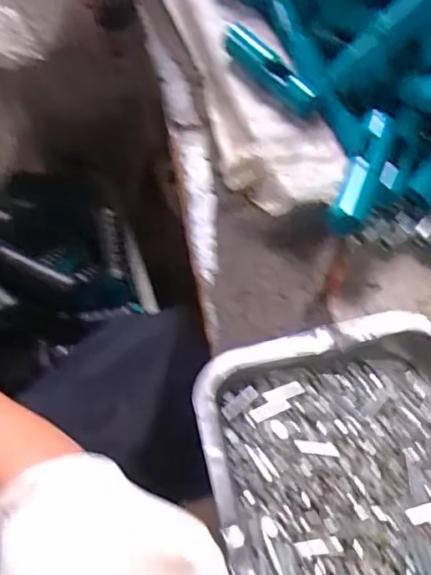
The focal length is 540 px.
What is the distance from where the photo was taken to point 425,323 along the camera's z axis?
36.8 cm

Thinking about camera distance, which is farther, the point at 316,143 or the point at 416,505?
the point at 316,143

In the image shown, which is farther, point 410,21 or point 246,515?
point 410,21

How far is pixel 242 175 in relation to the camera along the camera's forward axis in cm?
50.3

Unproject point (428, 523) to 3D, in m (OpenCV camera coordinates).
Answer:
(0.138, 0.153, 0.319)

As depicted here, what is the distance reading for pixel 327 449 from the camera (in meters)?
0.35

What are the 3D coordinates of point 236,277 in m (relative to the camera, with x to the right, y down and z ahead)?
(0.021, -0.006, 0.449)

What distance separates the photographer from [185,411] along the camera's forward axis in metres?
0.51

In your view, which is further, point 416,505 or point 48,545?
point 416,505

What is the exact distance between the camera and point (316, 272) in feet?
1.45

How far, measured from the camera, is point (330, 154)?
48.1 cm

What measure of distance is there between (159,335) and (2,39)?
0.36 m

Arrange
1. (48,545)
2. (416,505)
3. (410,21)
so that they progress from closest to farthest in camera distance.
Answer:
(48,545), (416,505), (410,21)

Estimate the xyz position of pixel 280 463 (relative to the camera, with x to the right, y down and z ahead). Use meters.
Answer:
(0.045, 0.119, 0.350)

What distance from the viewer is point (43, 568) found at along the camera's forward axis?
0.21 metres

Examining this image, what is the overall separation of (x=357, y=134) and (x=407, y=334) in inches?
8.08

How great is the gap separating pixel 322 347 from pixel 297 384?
3.2 cm

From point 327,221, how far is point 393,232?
0.203ft

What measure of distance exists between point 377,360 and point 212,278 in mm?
156

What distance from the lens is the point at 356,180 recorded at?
0.44m

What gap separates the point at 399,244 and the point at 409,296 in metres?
0.05

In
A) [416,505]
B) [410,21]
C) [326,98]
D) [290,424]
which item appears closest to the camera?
[416,505]

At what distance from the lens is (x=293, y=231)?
1.511 ft
